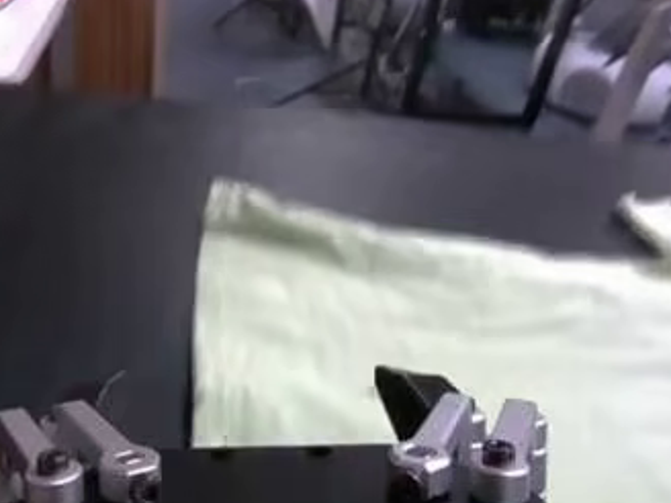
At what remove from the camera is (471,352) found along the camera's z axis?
394 millimetres

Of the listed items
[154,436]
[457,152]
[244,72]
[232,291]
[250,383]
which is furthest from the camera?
[244,72]

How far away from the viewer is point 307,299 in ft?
1.321

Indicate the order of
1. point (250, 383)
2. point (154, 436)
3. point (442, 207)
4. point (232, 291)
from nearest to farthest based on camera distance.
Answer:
point (154, 436), point (250, 383), point (232, 291), point (442, 207)

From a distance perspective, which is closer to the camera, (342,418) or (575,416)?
(342,418)

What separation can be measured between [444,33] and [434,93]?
34.85 inches

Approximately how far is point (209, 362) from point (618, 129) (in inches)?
71.85

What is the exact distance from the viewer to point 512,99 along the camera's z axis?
306.1 cm

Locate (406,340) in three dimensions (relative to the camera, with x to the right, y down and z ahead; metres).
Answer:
(0.038, 0.050, 0.390)

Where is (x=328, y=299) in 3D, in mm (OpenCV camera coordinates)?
(-6, 28, 407)

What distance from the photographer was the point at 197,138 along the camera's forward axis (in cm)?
54.5

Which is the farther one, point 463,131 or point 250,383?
point 463,131

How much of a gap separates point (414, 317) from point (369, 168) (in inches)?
7.27

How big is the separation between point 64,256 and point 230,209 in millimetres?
117

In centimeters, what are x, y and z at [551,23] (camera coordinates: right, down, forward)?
(112.8, -121.4, 374.4)

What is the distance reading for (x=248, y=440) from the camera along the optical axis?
308 millimetres

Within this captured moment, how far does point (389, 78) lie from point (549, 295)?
214.7 centimetres

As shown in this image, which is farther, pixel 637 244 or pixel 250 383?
pixel 637 244

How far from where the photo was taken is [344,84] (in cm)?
279.9

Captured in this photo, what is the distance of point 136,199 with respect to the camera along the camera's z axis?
1.495 feet

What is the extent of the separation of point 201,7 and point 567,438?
347.0cm

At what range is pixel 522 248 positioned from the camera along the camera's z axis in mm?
506

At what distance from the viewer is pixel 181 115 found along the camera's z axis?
1.871ft
